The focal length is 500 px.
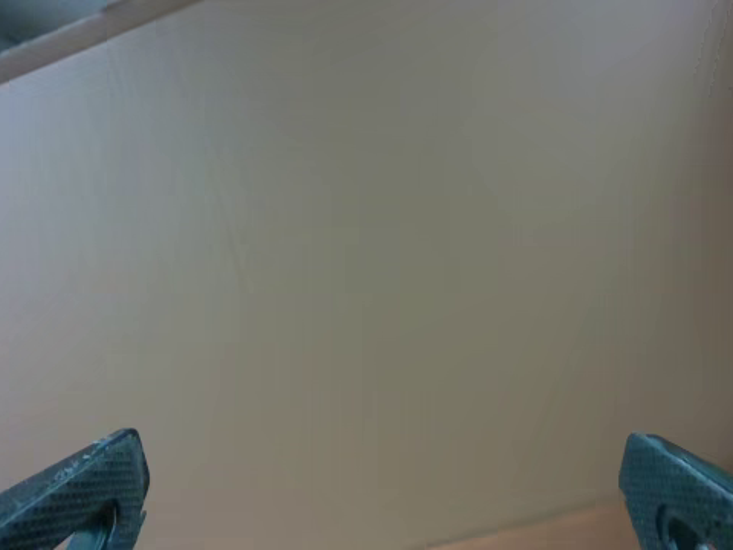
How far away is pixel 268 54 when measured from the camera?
605 mm

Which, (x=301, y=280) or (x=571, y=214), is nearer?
(x=571, y=214)

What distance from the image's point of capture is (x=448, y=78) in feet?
1.873

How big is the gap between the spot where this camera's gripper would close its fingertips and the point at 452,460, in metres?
0.565

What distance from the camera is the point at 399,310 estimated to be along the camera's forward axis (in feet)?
1.989

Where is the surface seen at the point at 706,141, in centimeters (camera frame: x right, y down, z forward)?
(38.5, -15.1, 53.3)

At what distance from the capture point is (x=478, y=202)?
22.76 inches

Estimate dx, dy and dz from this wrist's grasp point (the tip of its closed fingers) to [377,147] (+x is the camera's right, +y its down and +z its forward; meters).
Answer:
(0.009, -0.187, 0.496)

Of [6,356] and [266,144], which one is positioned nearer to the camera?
[266,144]

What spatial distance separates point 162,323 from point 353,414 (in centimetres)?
27.5

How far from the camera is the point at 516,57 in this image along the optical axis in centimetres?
55.6

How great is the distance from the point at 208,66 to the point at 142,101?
9.8 cm

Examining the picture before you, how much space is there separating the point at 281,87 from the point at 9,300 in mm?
475

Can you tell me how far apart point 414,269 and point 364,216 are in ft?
0.291

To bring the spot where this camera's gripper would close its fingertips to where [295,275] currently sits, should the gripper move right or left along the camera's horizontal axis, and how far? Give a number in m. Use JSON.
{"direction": "left", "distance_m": 0.092}

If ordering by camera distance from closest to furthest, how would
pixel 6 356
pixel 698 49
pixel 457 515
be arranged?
pixel 698 49, pixel 457 515, pixel 6 356

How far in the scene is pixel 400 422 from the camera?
2.032 ft

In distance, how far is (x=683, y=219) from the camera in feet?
1.793

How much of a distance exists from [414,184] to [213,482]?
468mm

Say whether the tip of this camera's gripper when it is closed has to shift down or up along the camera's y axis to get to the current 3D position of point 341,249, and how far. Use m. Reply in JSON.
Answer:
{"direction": "up", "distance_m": 0.065}

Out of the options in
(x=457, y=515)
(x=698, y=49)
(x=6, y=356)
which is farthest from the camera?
(x=6, y=356)

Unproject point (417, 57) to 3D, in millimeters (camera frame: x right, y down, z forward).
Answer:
(61, -255, 574)

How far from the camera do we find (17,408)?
0.710 metres

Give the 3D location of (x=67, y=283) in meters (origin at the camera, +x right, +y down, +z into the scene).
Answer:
(-0.397, 0.011, 0.681)

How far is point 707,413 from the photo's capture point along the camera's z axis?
1.849 feet

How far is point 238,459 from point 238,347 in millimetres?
149
